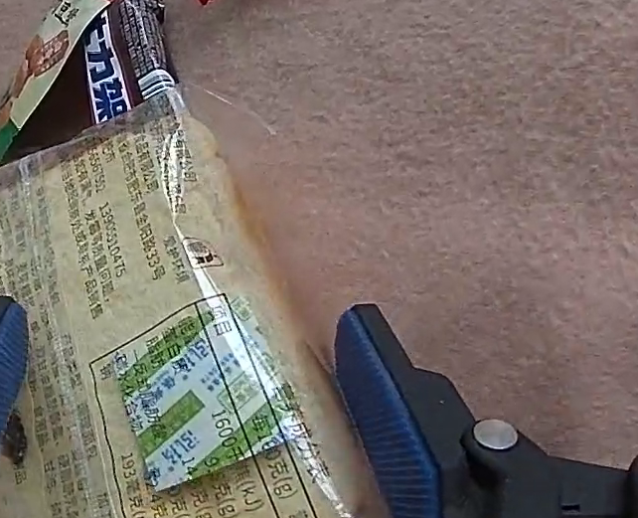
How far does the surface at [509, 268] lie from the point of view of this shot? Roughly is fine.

approx. 5 in

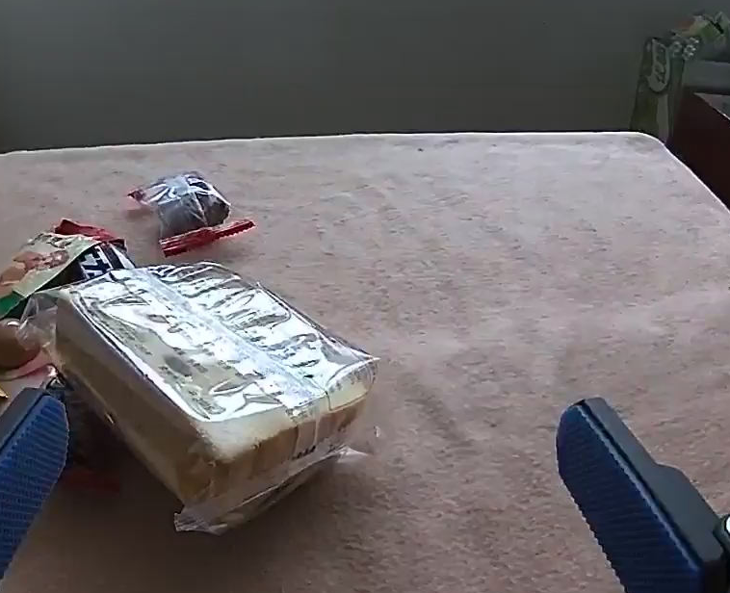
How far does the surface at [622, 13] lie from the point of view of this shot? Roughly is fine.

approx. 32 in

